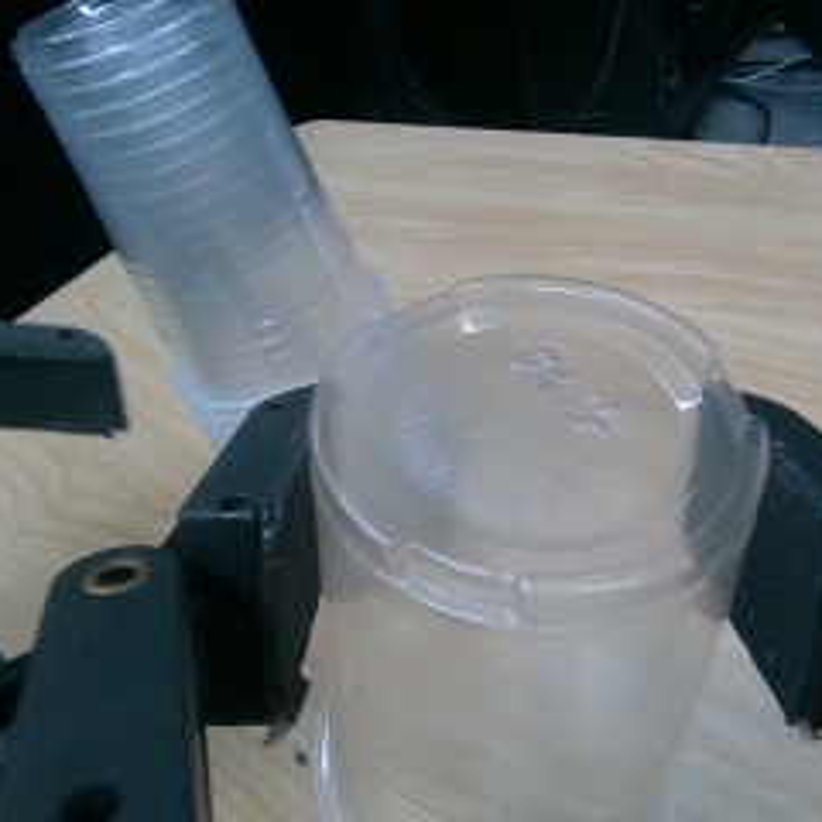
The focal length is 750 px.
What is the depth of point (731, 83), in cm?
175.5
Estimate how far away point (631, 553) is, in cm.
7.8
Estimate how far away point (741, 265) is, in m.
0.336
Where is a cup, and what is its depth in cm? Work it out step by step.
Location: (539, 453)
Edge pixels: (320, 549), (741, 549)
Span in pixels = 741 − 320 = 421 px
Real span ≈ 4.7 cm
Distance = focal length × real span ÷ span in pixels = 750 × 4.7 ÷ 421 = 8.4 cm
